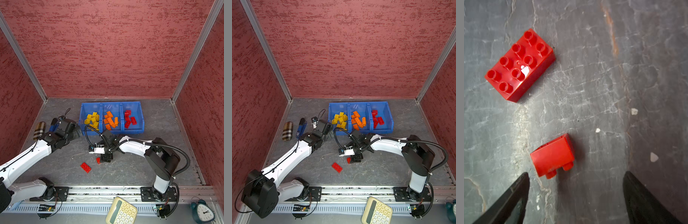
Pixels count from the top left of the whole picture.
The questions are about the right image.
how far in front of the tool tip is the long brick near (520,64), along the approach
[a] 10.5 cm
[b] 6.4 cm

b

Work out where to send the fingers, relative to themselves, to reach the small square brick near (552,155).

1.6 cm to the left, 1.0 cm up, 1.3 cm forward

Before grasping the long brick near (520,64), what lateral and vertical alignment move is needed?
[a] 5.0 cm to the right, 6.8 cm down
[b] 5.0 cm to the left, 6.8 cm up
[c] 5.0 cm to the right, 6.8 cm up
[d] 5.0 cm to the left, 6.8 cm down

b

